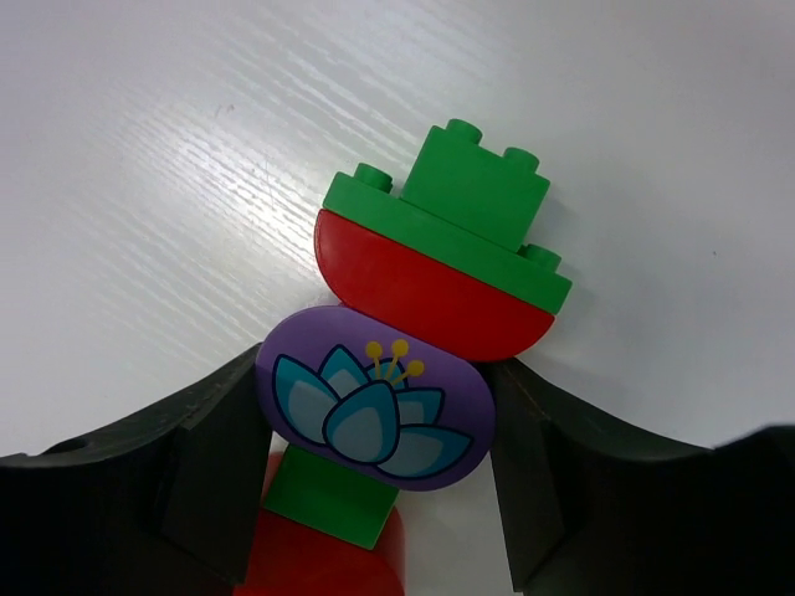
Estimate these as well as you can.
How big is the green brick at pixel [343, 503] along its longest side? Report lengths in cm. Roughly is fine. Number only. 3
How big is the purple flower-printed brick at pixel [357, 391] along its longest side? Report lengths in cm. Roughly is fine. Number only. 6
Using depth, how far is the purple flower-printed brick at pixel [357, 391] from the green brick at pixel [343, 503]? Report lengths in cm. Roughly is fine. Number only. 4
Depth estimate for the purple flower-printed brick at pixel [357, 391], please. Report lengths in cm. Roughly is fine. Number only. 12
